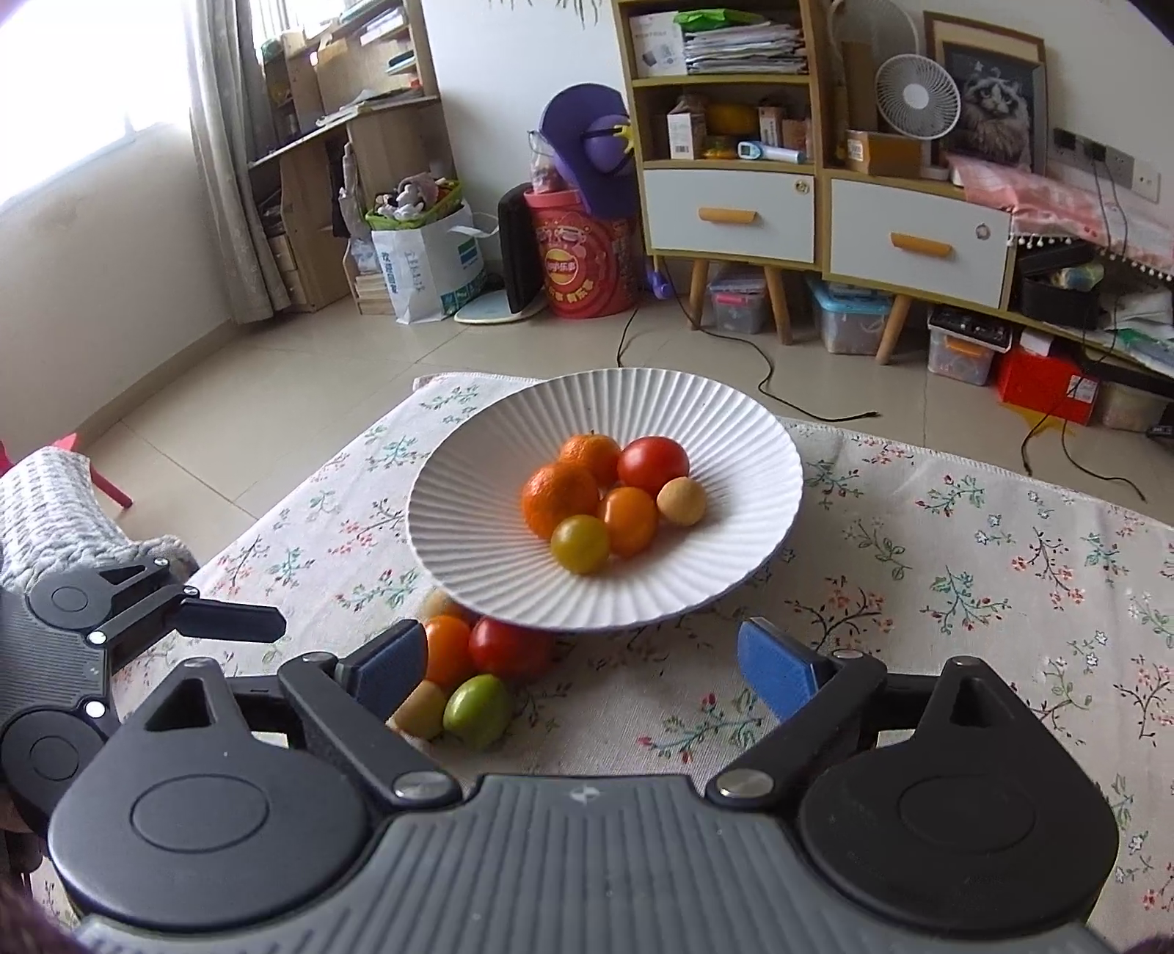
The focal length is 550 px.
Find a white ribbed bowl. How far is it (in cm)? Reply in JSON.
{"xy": [734, 558], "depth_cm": 23.3}
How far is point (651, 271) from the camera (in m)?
1.240
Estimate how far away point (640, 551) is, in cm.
27.4
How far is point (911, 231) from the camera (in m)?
0.781
